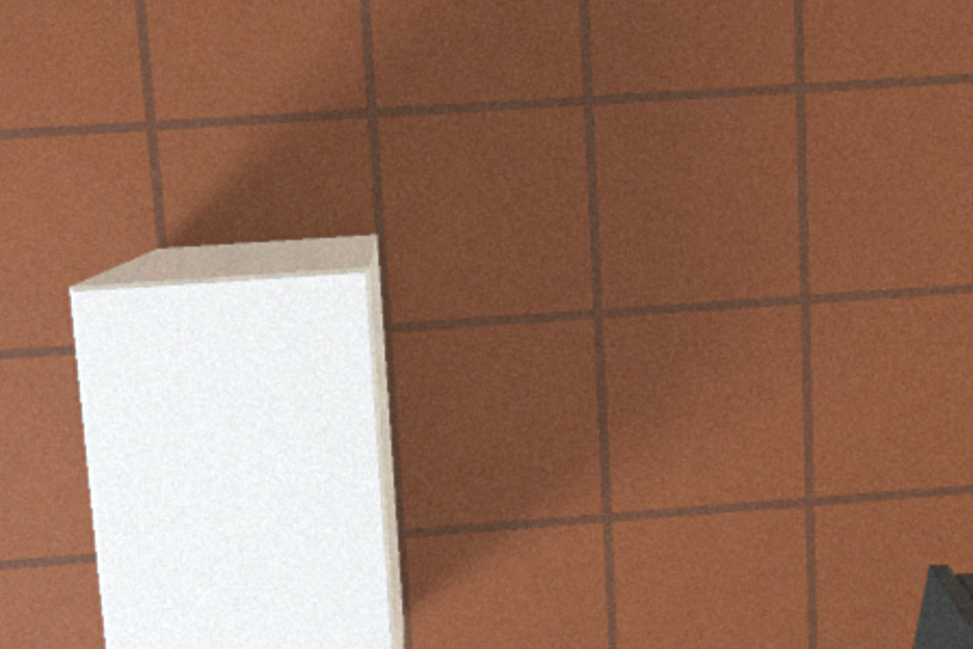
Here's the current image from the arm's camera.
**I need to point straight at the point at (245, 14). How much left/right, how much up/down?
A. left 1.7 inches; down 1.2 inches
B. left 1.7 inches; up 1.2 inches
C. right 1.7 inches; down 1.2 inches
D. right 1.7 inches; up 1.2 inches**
B.

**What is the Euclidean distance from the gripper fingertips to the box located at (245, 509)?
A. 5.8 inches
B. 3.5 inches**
B.

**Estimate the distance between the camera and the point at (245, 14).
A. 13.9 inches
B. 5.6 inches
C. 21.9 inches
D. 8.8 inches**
D.

